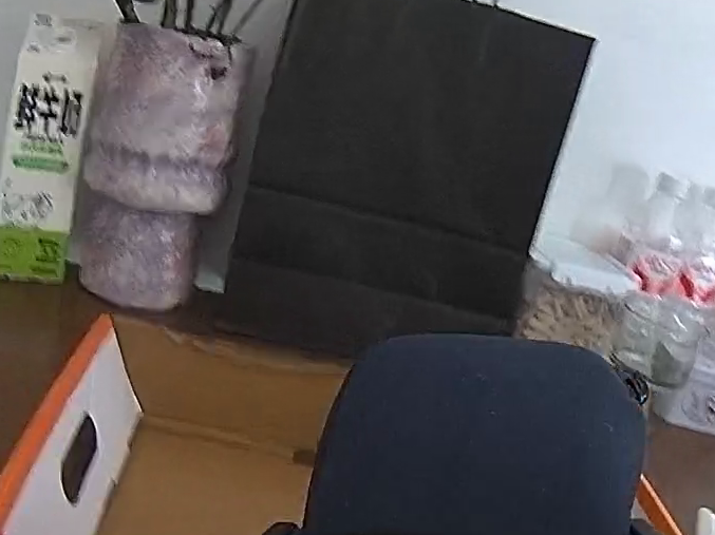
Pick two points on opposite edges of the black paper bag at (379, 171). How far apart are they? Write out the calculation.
Actual span: about 24.6 cm
Endpoints: (259, 137), (537, 217)
Span in the image = sqrt((537 - 259)^2 + (217 - 137)^2) = 289 px
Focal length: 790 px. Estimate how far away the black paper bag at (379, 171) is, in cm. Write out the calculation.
Depth = focal length * actual span / span in the image = 790 * 24.6 / 289 = 67.2 cm
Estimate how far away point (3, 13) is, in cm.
61.9
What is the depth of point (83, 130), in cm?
60.3
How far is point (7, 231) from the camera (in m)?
0.605
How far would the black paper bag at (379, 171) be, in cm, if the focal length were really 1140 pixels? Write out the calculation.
Depth = focal length * actual span / span in the image = 1140 * 24.6 / 289 = 97.0 cm
